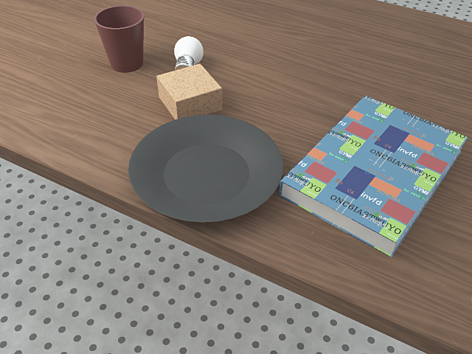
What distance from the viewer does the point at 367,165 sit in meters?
0.56

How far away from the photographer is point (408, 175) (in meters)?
0.55

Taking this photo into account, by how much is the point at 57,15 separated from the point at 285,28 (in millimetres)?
393

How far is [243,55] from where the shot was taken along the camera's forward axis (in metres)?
0.76

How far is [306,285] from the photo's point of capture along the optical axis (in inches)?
18.98

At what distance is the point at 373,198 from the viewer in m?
0.52

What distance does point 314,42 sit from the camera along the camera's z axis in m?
0.79

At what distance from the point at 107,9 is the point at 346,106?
0.37m

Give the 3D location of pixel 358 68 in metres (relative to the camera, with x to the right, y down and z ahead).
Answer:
(0.186, -0.163, 0.741)

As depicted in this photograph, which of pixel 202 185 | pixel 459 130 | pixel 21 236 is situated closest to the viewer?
pixel 202 185

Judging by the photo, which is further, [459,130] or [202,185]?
[459,130]

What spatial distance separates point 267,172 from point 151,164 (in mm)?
136

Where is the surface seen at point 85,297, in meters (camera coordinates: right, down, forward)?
(-0.395, 0.317, 1.288)

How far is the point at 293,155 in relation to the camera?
0.60 m

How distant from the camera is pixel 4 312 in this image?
1255mm

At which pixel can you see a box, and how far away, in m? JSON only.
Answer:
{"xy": [189, 92], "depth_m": 0.632}

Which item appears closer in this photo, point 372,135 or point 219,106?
point 372,135

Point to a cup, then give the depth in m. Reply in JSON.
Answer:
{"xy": [124, 39], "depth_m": 0.680}

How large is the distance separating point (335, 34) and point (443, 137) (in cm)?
30.2
